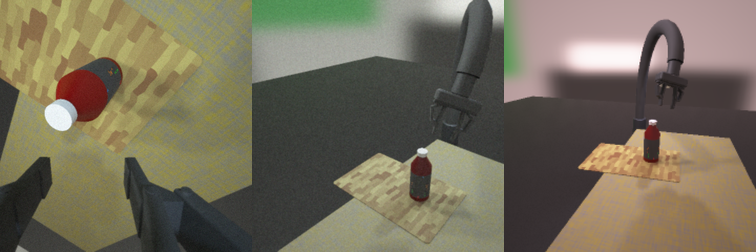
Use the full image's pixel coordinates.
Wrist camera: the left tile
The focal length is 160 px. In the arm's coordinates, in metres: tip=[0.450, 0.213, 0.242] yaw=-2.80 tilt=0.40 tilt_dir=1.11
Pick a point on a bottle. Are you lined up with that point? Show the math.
Bottle: pixel (84, 93)
Going straight down, the gripper lands at: (133, 80)
Gap right in the image ≈ -0.038 m
Gap up in the image ≈ 0.020 m, ignoring height (the point only appears below the landing spot because of the viewpoint)
Image right, in the arm's axes = (cos(yaw), sin(yaw)) = (cos(-2.80), sin(-2.80)) = (-0.942, -0.335)
Image up, in the arm's axes = (-sin(yaw), cos(yaw)) = (0.335, -0.942)
Move = gap right · image right + gap up · image up = -0.038 · (-0.942, -0.335) + 0.020 · (0.335, -0.942) = (0.042, -0.006) m
Target = tip + move = (0.450, 0.213) + (0.042, -0.006) = (0.492, 0.207) m
Length of the move = √(0.042² + (-0.006)²) = 0.042 m
Lined up (within 0.02 m)? 0.042 ≥ 0.02, so no
